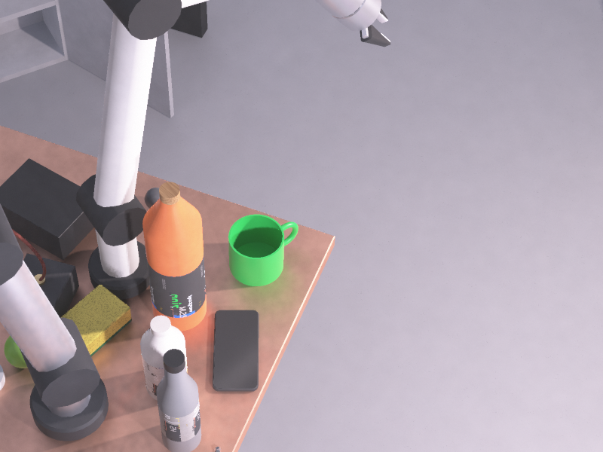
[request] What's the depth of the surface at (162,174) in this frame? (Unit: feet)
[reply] 10.5
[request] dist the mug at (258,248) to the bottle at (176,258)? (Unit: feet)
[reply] 0.9
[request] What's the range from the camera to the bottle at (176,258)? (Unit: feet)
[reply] 6.1
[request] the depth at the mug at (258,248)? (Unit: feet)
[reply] 6.9
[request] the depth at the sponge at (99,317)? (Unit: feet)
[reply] 6.5
